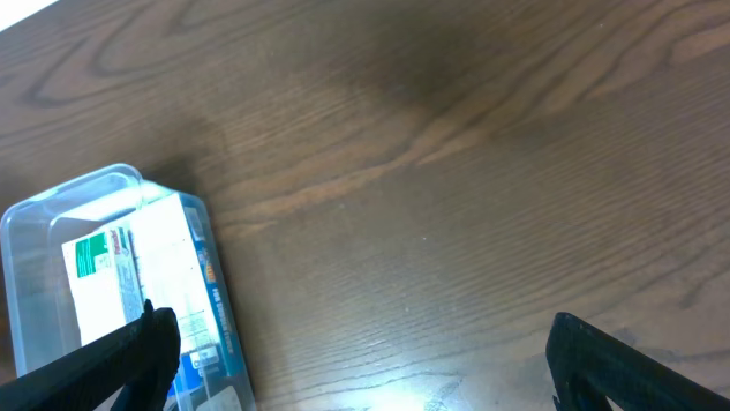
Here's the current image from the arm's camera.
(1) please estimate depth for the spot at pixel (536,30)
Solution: 32.8 centimetres
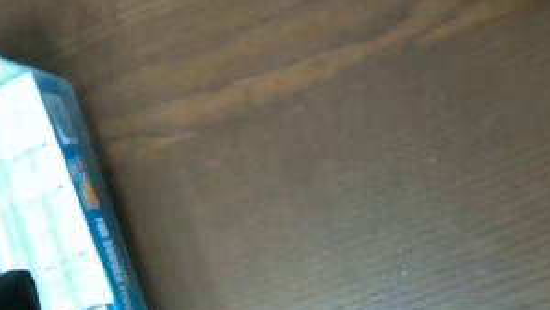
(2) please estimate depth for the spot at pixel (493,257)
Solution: 31.1 centimetres
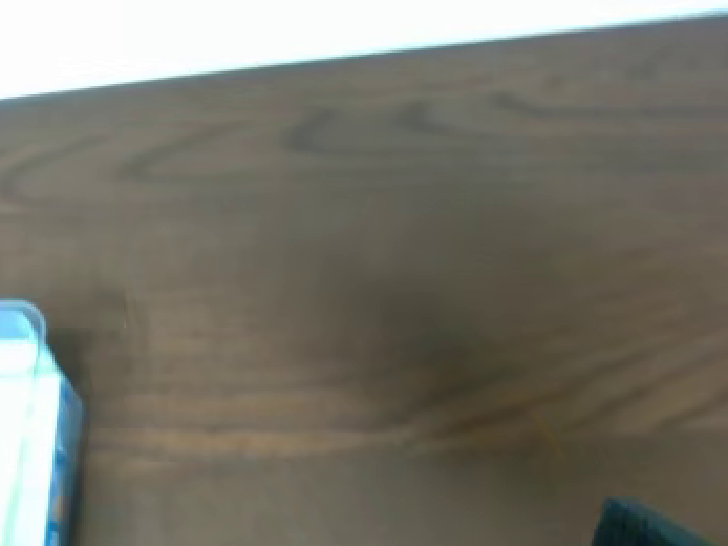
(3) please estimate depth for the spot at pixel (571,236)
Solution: 49.6 centimetres
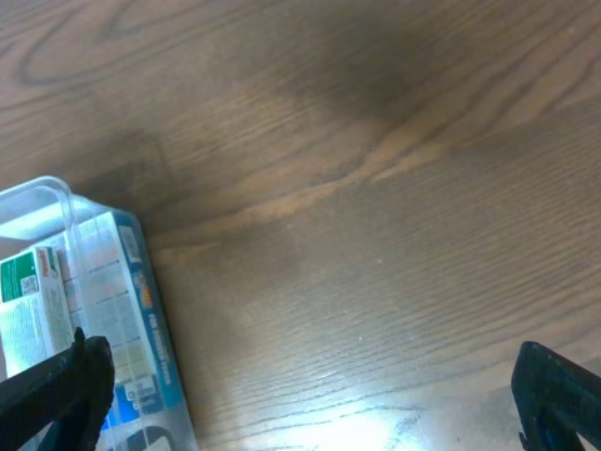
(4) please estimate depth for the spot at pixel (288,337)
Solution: 33.4 centimetres
